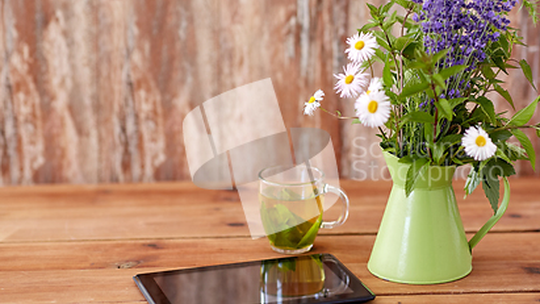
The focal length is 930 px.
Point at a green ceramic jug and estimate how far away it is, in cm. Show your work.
Location: (425, 229)
Edge pixels: (410, 283), (442, 167)
Size in the image = √((442 - 410)² + (283 - 167)²) = 120 px
Actual size ≈ 11.3 cm
Distance from the camera = focal length × actual size / size in the image = 930 × 11.3 / 120 = 87.6 cm
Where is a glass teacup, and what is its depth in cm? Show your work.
Location: (296, 207)
Edge pixels: (293, 253), (297, 166)
Size in the image = √((297 - 293)² + (253 - 166)²) = 87 px
Actual size ≈ 8.8 cm
Distance from the camera = focal length × actual size / size in the image = 930 × 8.8 / 87 = 94.1 cm
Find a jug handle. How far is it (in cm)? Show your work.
Location: (492, 219)
Edge pixels: (471, 252), (510, 188)
Size in the image = √((510 - 471)² + (252 - 188)²) = 75 px
Actual size ≈ 7.1 cm
Distance from the camera = focal length × actual size / size in the image = 930 × 7.1 / 75 = 88.0 cm
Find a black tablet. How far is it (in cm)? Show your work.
Location: (250, 288)
Edge pixels: (145, 296), (368, 288)
Size in the image = √((368 - 145)² + (296 - 288)²) = 223 px
Actual size ≈ 20.7 cm
Distance from the camera = focal length × actual size / size in the image = 930 × 20.7 / 223 = 86.3 cm
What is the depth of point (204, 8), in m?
1.260
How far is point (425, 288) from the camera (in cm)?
87.1
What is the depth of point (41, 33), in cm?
125.1
